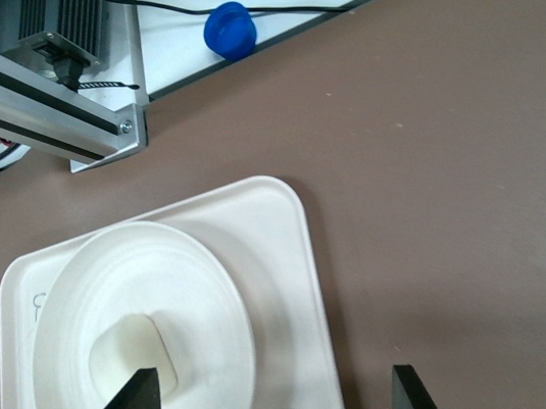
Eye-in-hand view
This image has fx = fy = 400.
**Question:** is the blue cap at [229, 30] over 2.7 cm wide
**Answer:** yes

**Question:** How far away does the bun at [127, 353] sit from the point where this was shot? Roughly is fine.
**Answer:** 26 cm

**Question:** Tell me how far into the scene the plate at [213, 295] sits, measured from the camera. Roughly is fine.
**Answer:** 29 cm

